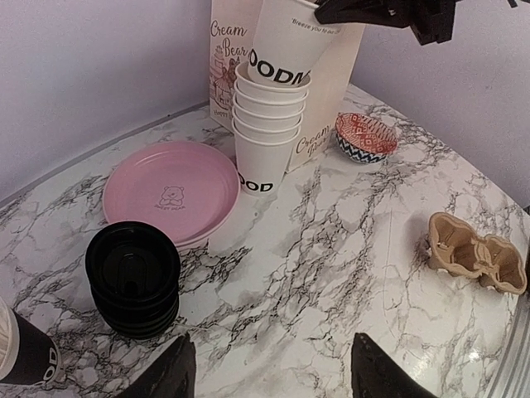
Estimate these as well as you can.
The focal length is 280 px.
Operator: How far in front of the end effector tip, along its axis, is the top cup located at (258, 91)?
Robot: The axial distance from the jaws to the top cup located at (258, 91) is 24.1 cm.
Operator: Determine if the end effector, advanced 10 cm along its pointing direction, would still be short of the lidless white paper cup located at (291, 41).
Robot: yep
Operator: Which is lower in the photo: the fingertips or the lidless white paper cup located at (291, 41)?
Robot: The fingertips are lower in the photo.
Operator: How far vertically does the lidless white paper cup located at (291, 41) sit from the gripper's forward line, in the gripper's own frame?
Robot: Looking through the wrist camera, the vertical separation between the gripper's forward line and the lidless white paper cup located at (291, 41) is 12.8 cm up.
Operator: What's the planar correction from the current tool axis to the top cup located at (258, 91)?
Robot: In the gripper's frame, pointing the fingers straight at the top cup located at (258, 91) calls for a shift of 1.4 cm left and 7.9 cm up.
